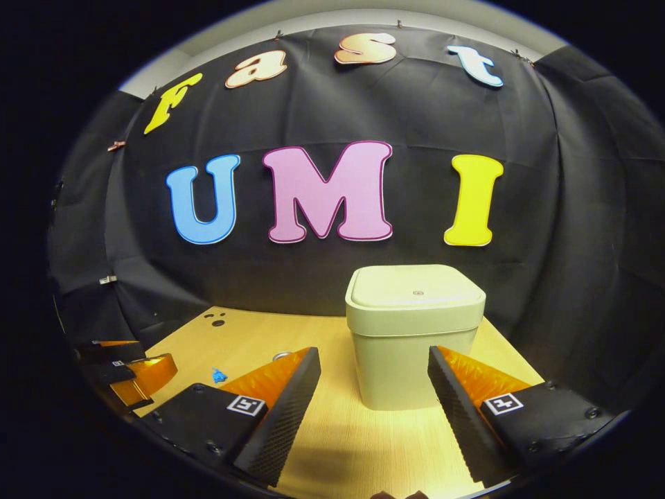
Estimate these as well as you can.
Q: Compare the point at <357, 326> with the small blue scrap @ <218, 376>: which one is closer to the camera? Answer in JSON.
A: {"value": "point at <357, 326>"}
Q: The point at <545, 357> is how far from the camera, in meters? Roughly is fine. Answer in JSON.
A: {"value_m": 0.39}
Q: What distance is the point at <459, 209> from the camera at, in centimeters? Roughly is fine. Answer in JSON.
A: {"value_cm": 51}
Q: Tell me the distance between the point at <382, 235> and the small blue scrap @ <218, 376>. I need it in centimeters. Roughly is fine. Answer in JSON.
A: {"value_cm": 62}
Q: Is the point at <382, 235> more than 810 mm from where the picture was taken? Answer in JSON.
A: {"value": false}
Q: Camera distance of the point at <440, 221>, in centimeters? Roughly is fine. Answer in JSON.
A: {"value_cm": 54}
